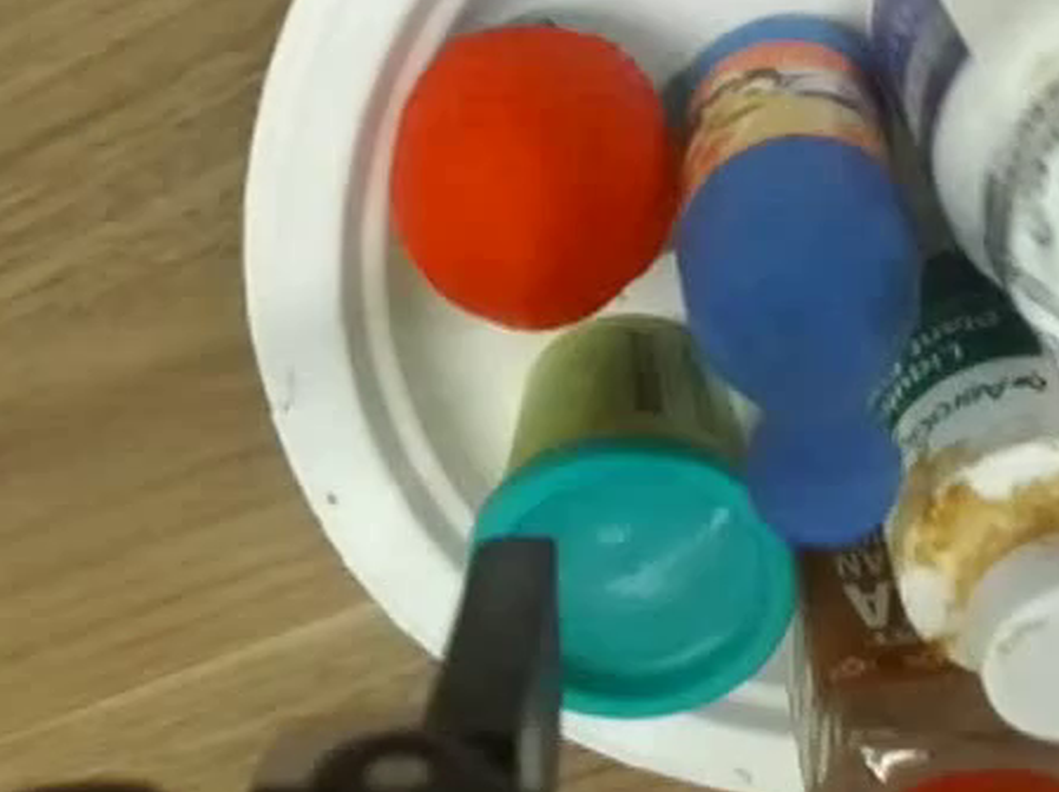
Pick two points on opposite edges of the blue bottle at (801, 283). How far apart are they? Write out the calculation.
Real size ≈ 3.3 cm
Endpoints: (684, 313), (924, 253)
Apparent size = √((924 - 684)² + (313 - 253)²) = 247 px
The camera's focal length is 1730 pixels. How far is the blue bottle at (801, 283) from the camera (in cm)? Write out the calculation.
Depth = focal length · real size / apparent size = 1730 · 3.3 / 247 = 23.1 cm
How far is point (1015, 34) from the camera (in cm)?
21.5
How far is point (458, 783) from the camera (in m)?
0.114
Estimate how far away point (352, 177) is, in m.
0.267
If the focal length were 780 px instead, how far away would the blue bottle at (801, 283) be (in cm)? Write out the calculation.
Depth = focal length · real size / apparent size = 780 · 3.3 / 247 = 10.4 cm
